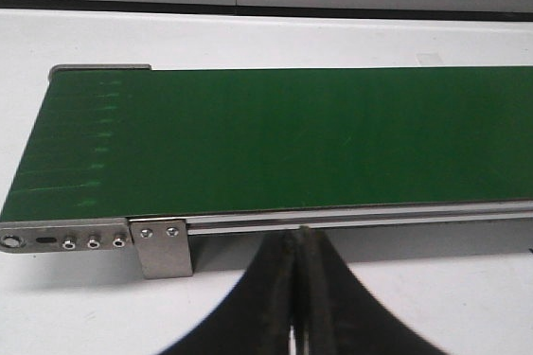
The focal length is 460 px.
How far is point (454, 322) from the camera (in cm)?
33.1
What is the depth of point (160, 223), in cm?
28.9
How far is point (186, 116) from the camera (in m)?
0.352
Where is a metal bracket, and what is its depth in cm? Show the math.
Location: (162, 245)
Edge pixels: (138, 251), (190, 247)
Span in the image = sqrt((190 - 138)^2 + (251 - 247)^2) = 52 px
True span: about 3.3 cm
Distance = focal length * true span / span in the image = 460 * 3.3 / 52 = 29.2 cm
